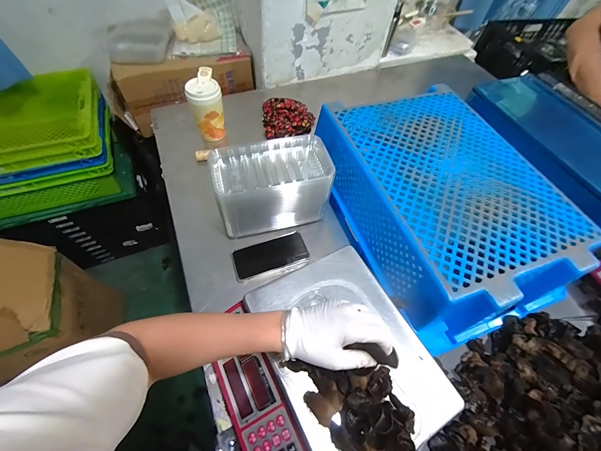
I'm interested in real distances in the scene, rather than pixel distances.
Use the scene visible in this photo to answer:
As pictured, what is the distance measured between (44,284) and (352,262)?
3.329ft

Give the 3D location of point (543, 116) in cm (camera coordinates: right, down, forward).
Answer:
(67.1, -30.2, 75.6)

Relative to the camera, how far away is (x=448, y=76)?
4.300 feet

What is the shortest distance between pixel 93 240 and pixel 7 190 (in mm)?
364

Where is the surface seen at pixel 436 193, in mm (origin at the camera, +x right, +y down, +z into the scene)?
(263, -62, 528)

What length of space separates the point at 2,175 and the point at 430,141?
47.48 inches

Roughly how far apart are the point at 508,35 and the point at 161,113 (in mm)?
1569

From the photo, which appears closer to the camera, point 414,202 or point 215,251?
point 414,202

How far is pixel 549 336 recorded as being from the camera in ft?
1.739

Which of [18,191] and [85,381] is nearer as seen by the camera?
[85,381]

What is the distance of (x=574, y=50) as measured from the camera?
0.864 meters

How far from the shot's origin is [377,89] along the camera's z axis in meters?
1.171

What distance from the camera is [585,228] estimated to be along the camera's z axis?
1.664 feet

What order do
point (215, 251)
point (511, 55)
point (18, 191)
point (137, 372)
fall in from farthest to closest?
point (511, 55) → point (18, 191) → point (215, 251) → point (137, 372)

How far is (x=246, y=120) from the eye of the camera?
1.041m

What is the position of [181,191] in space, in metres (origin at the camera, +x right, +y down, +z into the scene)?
(-0.289, -0.084, 0.665)

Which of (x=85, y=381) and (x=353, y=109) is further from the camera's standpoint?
(x=353, y=109)

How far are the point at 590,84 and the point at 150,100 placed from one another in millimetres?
1397

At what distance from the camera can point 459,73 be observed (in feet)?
4.271

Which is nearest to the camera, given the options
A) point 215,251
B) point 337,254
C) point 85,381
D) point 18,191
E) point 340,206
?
point 85,381

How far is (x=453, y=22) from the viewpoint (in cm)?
150.4

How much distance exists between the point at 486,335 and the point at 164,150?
907mm

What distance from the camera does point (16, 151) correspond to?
0.781 meters
